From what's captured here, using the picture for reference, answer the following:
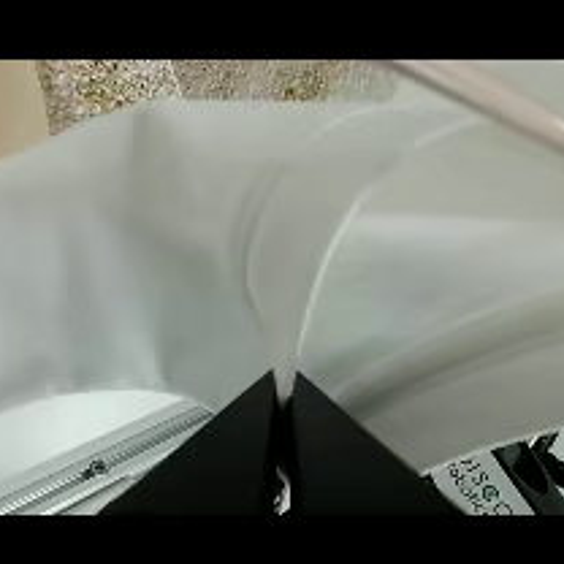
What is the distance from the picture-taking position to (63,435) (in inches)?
12.70

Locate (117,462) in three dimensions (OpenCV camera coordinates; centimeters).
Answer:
(-9.1, 10.0, 35.7)

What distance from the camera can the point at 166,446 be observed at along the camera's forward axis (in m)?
0.386

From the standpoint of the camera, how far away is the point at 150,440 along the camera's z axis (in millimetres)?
378

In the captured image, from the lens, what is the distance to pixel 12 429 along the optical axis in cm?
29.4

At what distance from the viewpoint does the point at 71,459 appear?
336 millimetres

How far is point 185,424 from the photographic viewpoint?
39.8 centimetres

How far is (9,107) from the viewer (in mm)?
215

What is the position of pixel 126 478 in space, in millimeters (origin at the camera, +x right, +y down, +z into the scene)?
(-87, 110, 359)

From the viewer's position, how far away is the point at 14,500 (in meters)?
0.309

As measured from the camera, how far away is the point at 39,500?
0.317 meters
